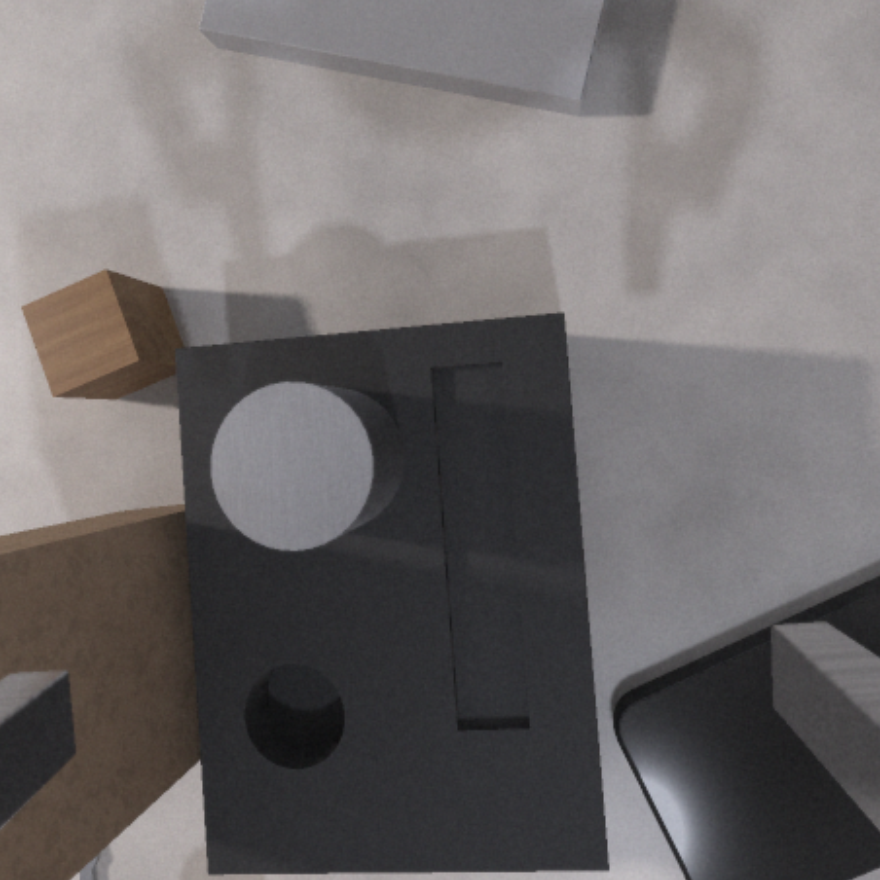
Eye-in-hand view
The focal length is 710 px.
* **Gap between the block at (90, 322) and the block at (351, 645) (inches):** 0.9 inches
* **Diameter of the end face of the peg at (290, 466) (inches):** 1.5 inches
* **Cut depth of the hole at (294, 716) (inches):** 0.6 inches
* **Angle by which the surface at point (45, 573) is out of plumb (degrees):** 0 deg
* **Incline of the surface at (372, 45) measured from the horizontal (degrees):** 0 deg
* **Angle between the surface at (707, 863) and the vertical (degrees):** 90 deg
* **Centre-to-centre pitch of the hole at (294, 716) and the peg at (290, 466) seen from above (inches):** 2.8 inches
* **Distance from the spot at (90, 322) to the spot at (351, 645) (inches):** 5.1 inches
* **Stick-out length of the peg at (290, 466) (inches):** 1.2 inches
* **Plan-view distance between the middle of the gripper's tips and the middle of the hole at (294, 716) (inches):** 2.6 inches
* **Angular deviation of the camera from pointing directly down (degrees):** 11 deg
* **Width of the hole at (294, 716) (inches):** 1.1 inches
